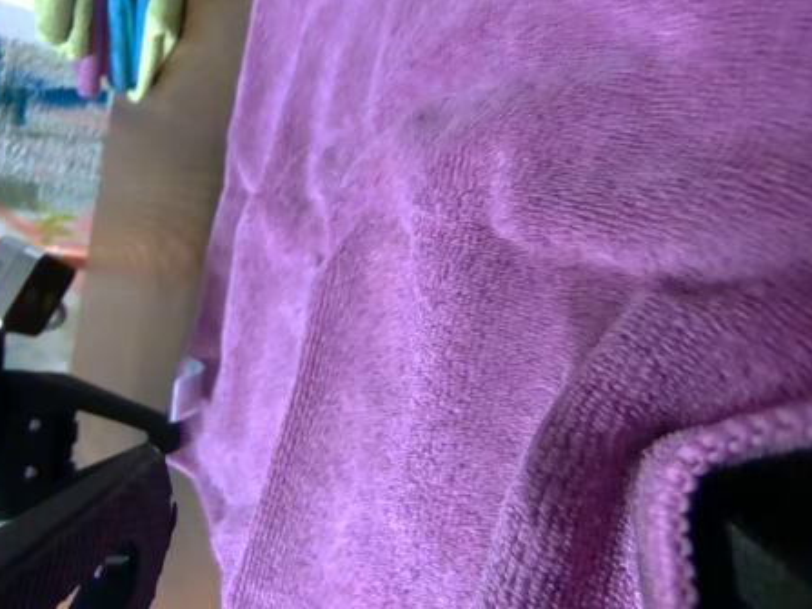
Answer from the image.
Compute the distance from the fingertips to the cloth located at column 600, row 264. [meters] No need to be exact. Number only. 0.05
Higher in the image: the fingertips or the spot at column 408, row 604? the fingertips
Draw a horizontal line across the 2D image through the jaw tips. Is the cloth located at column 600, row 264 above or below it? above
